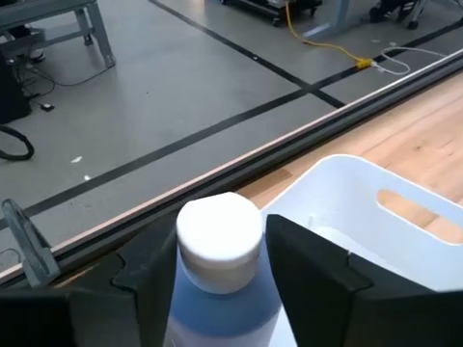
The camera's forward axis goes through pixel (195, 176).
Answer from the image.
1. Position of the pale-blue paint bottle w.r.t. the fingertips, camera axes x right, y up, z backward, in millimeters.
-3, -4, 25
